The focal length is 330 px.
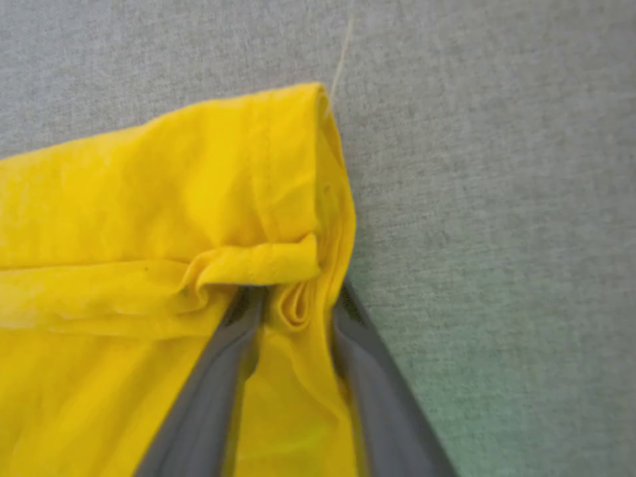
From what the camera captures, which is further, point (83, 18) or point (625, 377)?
point (83, 18)

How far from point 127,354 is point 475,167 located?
11.8 cm

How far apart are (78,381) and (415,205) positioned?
11.7cm

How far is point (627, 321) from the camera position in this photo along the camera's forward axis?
9.1 centimetres

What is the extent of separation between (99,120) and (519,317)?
0.492 feet

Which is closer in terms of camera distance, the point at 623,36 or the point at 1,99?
the point at 623,36

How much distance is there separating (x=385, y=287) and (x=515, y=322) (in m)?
0.036

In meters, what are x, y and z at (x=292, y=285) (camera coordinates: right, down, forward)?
(-0.007, 0.013, 0.088)

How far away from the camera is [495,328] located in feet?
0.307

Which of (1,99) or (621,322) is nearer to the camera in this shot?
(621,322)

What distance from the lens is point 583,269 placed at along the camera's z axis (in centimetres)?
9.2

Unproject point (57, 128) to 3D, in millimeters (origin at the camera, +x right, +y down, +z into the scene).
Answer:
(-97, -41, 113)

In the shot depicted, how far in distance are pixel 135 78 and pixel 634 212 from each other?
0.529 ft

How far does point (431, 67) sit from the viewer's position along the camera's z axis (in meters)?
0.100

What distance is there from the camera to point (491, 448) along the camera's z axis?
0.093m

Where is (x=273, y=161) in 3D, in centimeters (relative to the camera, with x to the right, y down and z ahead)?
(-1.2, -2.0, 8.4)

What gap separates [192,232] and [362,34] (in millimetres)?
82

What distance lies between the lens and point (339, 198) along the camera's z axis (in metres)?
0.093

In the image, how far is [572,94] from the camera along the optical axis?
0.096 m

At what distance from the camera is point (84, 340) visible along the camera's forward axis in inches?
3.81

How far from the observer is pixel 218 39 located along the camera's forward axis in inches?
4.30
